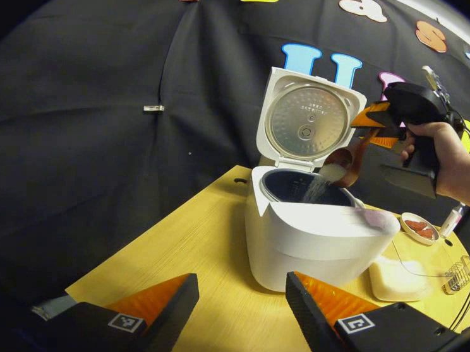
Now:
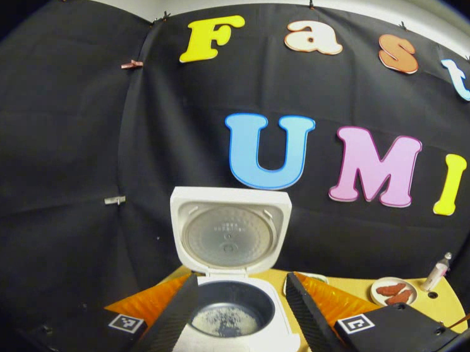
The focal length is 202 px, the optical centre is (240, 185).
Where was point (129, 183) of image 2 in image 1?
[171, 94]
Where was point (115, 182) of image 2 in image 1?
[156, 93]
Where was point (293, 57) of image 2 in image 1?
[346, 16]
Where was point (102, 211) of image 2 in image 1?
[139, 118]
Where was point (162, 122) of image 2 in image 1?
[218, 41]
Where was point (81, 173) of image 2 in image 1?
[126, 77]
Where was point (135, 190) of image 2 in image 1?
[175, 102]
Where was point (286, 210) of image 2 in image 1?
[361, 102]
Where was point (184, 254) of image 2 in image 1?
[262, 136]
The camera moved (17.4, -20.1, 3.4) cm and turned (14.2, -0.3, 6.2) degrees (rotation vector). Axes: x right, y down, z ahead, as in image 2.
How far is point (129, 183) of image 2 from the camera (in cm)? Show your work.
Match in image 1: (171, 94)
Lens distortion: too large to triangulate
Depth: about 83.4 cm
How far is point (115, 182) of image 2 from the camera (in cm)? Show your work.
Match in image 1: (156, 93)
Lens distortion: too large to triangulate
Depth: about 79.3 cm
